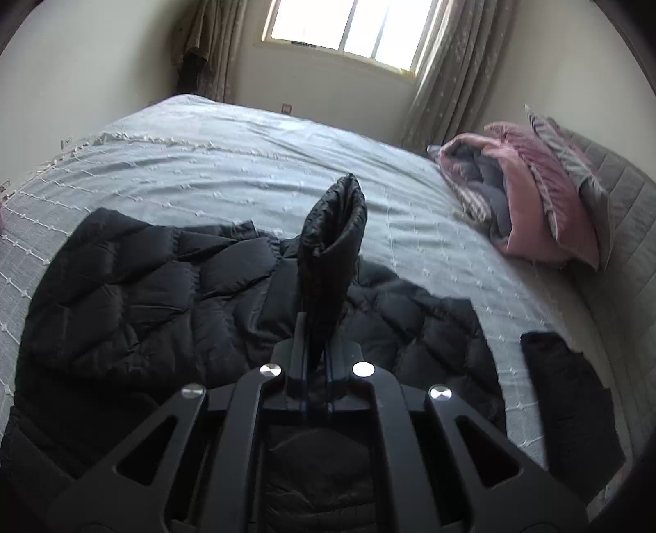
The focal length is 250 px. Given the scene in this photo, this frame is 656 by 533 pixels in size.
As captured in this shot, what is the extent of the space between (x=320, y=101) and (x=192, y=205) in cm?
216.4

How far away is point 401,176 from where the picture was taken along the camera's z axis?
33.22 inches

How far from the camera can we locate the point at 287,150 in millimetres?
753

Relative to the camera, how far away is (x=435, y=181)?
94.5cm

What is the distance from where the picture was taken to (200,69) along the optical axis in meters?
1.651

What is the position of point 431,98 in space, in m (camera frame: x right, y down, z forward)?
(1.009, -1.451, 1.722)

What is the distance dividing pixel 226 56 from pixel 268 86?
0.542 m

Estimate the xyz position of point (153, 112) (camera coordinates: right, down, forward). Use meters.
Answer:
(-0.777, -0.709, 0.847)

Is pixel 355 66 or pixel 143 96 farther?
pixel 355 66

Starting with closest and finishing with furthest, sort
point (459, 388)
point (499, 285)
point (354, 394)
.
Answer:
1. point (354, 394)
2. point (459, 388)
3. point (499, 285)

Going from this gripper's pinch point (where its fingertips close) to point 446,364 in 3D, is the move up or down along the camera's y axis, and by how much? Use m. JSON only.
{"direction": "down", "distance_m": 0.088}

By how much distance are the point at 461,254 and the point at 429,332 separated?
0.344 metres

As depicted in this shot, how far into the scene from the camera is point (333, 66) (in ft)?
5.933

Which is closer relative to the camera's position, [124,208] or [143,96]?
[124,208]

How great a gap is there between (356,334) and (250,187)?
1.281 ft

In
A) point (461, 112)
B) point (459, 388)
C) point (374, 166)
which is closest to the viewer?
point (459, 388)

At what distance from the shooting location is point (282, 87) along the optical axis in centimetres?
199.3

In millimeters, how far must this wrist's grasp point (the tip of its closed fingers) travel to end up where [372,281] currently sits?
242

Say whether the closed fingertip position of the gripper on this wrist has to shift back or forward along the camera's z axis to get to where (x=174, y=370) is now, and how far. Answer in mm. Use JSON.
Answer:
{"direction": "forward", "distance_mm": 49}

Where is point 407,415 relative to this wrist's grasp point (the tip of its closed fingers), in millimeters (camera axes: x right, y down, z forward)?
(25, 7, -74)

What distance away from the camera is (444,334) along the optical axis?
29.2 cm

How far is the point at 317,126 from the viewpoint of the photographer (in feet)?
3.699

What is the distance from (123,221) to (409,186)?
2.599 feet

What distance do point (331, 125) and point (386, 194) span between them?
187.1 centimetres

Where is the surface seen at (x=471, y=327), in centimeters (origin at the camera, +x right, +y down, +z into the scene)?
(22.2, 9.4, 30.6)

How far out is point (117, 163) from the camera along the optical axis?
1.580 ft

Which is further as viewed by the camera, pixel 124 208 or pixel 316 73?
pixel 316 73
